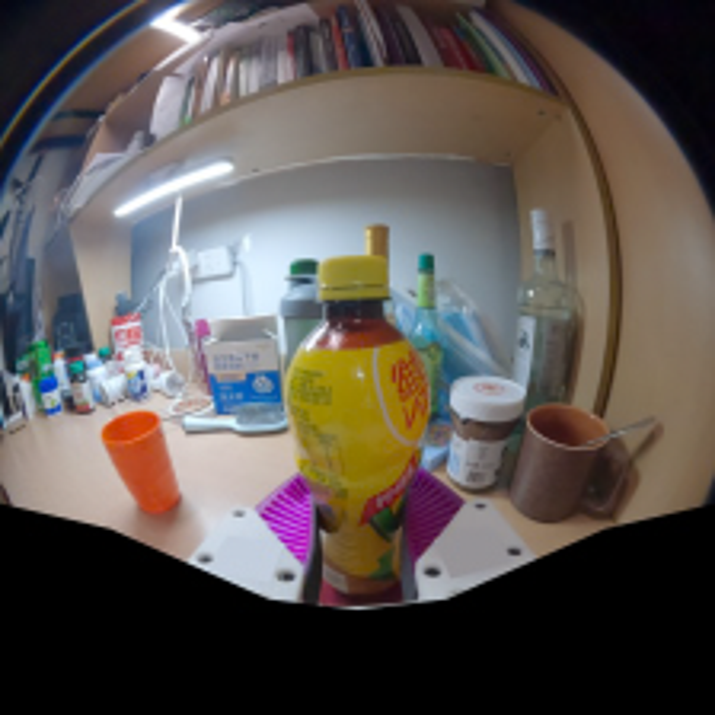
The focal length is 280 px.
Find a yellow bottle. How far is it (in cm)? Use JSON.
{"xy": [359, 394], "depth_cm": 8.9}
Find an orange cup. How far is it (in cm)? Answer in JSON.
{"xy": [135, 442], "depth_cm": 17.3}
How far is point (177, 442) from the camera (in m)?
0.338
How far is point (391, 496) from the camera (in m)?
0.100
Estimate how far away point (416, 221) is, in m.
0.553
